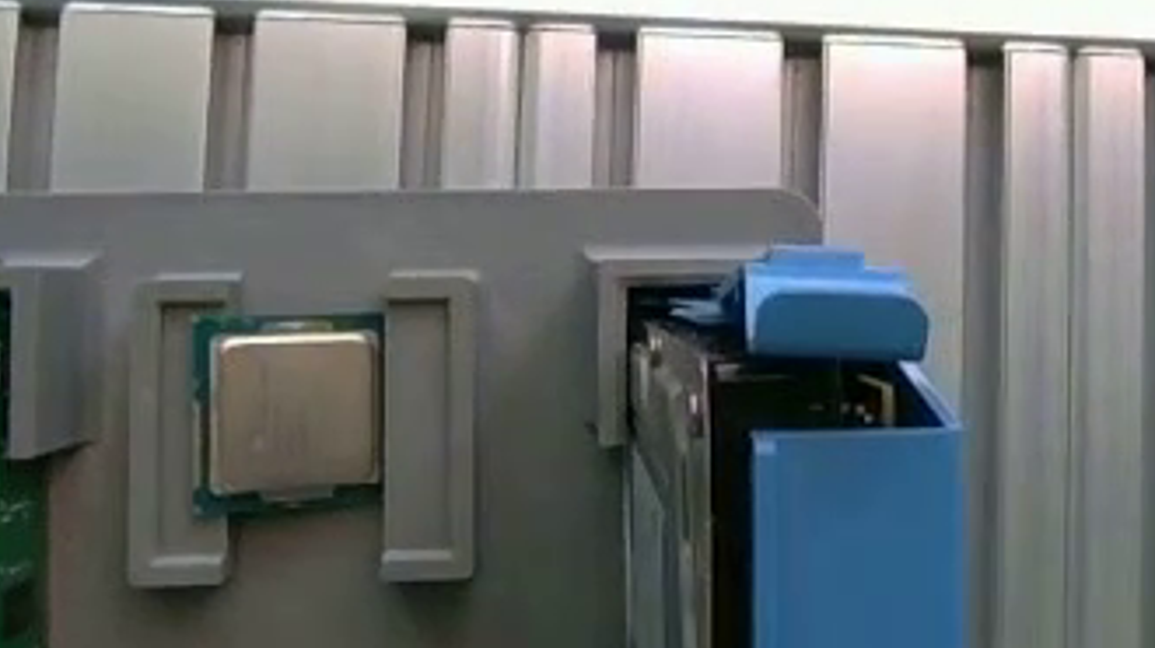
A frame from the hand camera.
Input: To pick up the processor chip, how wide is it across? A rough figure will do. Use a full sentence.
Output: The real width of the processor chip is roughly 0.03 m.
